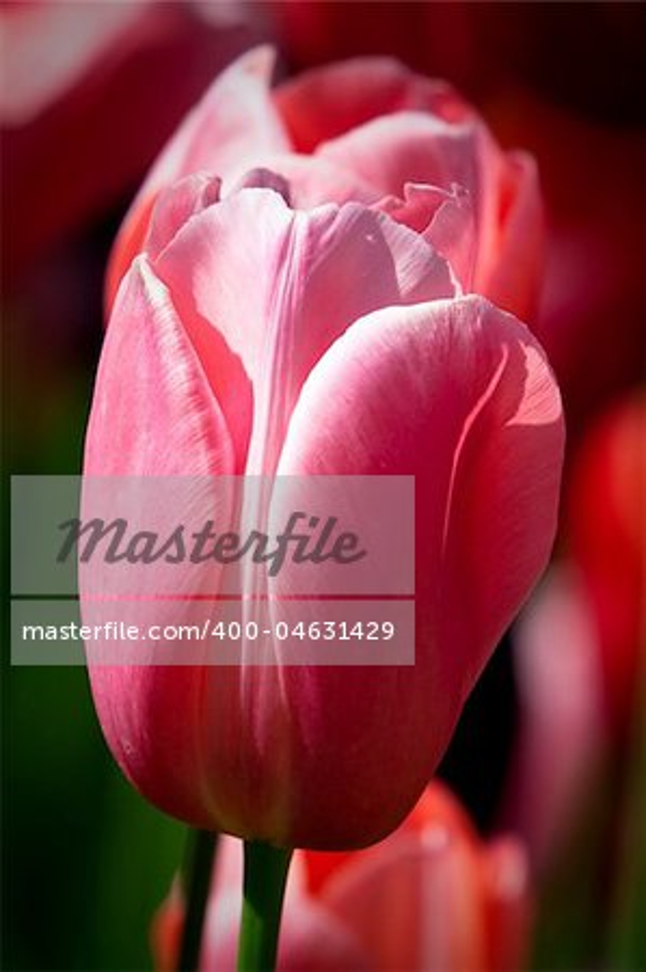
Q: Along whichever side is longest, how long is the outer petal at pixel (152, 443)? Give it in inches. Digits only.
A: 2.1
Q: Give me the depth of the outer petal at pixel (152, 443). Give it in inches. Digits only.
A: 11.1
